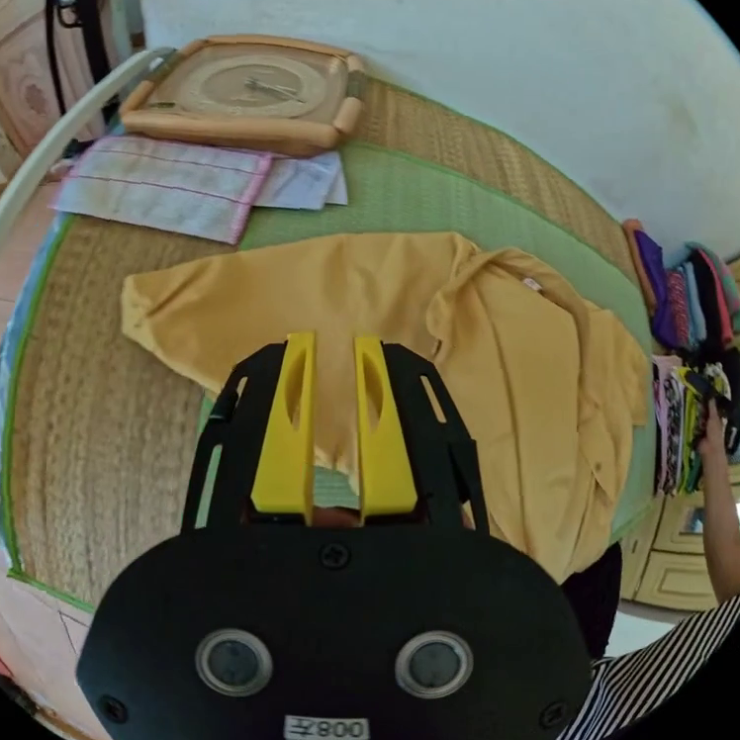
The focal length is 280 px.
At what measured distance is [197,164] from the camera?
0.31 m

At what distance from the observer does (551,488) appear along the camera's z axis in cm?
45.7

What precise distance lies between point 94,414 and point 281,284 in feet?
1.00

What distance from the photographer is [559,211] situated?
638mm

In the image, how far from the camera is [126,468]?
0.25m

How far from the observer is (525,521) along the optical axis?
424 millimetres

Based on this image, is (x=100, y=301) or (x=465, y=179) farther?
(x=465, y=179)

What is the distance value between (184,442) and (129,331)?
156 mm

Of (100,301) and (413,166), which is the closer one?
(100,301)

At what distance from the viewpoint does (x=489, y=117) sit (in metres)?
0.57

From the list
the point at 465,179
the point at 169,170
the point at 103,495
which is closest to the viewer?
the point at 103,495

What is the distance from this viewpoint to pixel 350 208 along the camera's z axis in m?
0.40

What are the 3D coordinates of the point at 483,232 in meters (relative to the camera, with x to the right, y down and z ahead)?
(0.234, -0.267, 0.495)

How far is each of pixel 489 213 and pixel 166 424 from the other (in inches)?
27.13

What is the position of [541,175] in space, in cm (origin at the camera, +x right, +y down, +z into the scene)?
(55.9, -58.1, 64.7)

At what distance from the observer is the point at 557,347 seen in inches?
19.65

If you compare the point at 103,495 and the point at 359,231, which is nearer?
the point at 103,495

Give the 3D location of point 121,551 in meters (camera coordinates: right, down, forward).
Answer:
(-0.307, 0.247, 0.219)

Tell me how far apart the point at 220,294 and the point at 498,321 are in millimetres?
429

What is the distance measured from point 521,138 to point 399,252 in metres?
0.74

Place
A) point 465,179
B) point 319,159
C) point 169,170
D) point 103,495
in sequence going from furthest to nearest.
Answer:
point 465,179 → point 319,159 → point 169,170 → point 103,495

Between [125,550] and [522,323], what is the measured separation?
2.328ft

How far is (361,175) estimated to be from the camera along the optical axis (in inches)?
16.57
